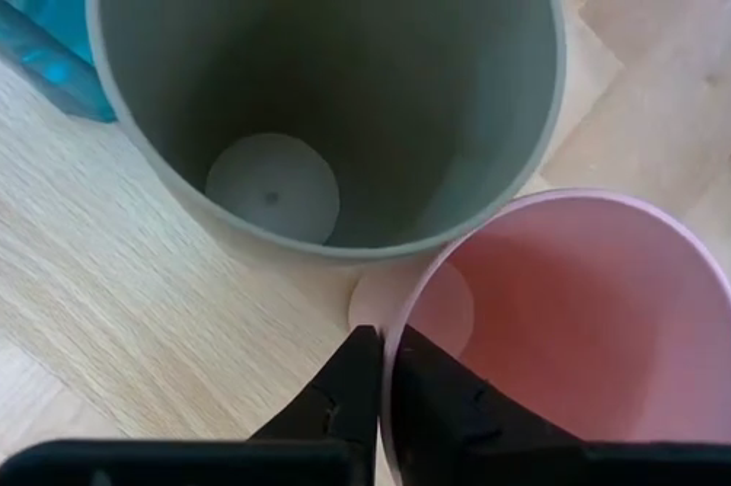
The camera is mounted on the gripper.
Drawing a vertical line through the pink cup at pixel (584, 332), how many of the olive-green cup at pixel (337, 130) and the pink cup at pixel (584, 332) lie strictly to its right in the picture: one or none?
none
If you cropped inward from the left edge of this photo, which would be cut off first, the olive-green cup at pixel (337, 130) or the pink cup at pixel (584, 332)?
the olive-green cup
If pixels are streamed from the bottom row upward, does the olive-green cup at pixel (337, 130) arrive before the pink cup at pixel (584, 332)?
no
